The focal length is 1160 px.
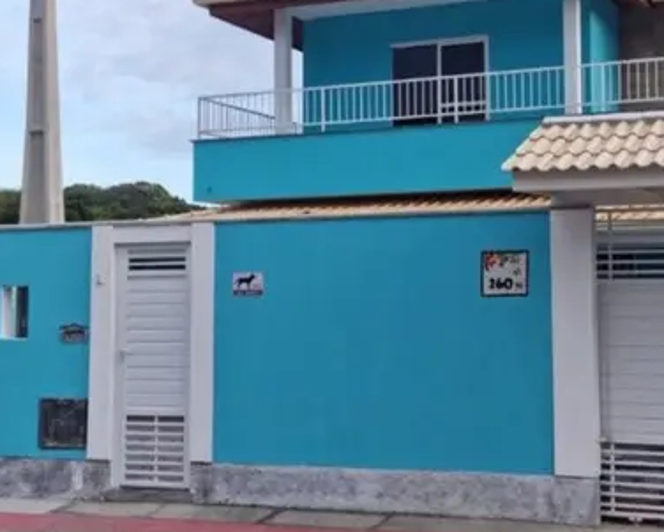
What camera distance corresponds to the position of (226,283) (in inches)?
431

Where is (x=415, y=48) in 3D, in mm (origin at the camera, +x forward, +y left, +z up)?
(17685, -1292, 3363)

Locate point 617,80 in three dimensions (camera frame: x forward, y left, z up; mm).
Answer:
(17568, -4443, 2889)

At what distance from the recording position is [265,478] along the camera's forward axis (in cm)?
1065

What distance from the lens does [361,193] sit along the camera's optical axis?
54.4ft

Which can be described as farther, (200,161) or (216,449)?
(200,161)

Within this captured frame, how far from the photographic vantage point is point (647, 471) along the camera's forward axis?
30.9 ft

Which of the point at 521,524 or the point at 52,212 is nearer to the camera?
the point at 521,524

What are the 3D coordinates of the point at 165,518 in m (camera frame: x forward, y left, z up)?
(10.39, 1.42, -2.17)

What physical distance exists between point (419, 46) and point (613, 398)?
9.34 m

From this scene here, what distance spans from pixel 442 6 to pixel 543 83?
7.03 feet

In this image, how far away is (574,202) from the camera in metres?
9.40

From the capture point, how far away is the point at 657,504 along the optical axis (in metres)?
9.34

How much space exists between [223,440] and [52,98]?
7.58 meters

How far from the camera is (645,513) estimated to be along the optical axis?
9.36m

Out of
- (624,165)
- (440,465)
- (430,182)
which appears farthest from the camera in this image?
(430,182)

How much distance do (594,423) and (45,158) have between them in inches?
387

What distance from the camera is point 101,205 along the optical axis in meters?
48.3

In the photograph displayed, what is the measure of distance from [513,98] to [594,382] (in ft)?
27.0

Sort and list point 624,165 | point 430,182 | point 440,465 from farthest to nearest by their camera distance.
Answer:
point 430,182 → point 440,465 → point 624,165

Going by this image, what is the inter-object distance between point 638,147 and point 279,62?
10170mm

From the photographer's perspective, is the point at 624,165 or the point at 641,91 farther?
the point at 641,91

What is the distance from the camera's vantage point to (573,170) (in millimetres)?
8560
